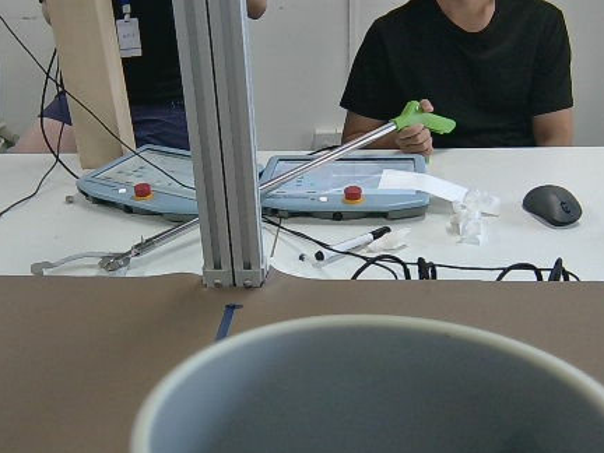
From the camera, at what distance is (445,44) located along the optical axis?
1.445 m

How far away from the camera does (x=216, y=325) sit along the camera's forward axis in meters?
0.643

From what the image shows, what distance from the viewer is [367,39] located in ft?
4.951

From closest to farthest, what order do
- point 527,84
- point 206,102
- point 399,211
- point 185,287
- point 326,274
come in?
point 206,102
point 185,287
point 326,274
point 399,211
point 527,84

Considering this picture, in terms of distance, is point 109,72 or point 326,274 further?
point 109,72

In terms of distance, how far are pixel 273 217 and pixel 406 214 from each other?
0.221m

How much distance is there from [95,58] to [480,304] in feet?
2.997

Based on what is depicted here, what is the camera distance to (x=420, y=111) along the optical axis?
1.283 m

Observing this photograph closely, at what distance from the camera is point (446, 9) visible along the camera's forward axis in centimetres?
143.7

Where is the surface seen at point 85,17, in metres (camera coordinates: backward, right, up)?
(-1.213, -0.404, 0.391)

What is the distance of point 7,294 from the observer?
27.82 inches

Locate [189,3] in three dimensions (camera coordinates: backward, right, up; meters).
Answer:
(-0.571, -0.099, 0.196)

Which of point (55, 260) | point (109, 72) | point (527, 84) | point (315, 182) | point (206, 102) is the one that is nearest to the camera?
point (206, 102)

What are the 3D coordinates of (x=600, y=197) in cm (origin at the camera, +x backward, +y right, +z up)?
(-112.0, 51.2, 4.9)

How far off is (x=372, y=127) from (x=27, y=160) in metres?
0.780

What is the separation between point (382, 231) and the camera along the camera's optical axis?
1008 mm

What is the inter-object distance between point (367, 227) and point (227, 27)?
0.526 metres

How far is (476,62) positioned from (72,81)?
0.852 metres

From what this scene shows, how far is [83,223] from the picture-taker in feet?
3.633

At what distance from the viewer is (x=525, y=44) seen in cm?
142.4

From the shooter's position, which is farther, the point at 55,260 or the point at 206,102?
the point at 55,260

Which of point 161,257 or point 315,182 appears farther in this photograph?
point 315,182

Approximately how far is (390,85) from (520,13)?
315 mm
